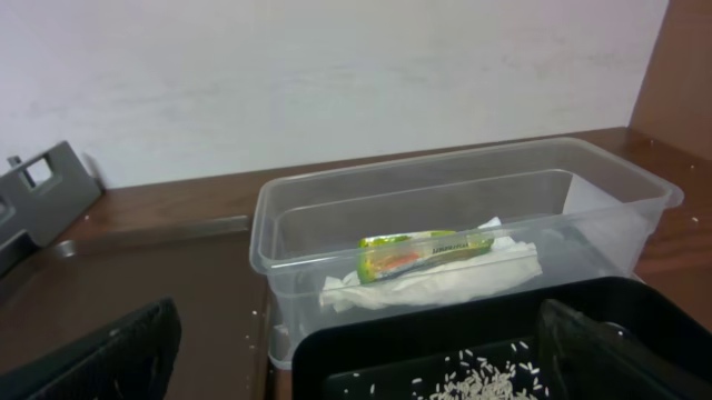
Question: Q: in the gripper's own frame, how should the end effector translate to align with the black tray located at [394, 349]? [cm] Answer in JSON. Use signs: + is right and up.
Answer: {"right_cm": 3, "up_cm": -14}

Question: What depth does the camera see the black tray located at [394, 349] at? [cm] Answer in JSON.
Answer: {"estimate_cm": 27}

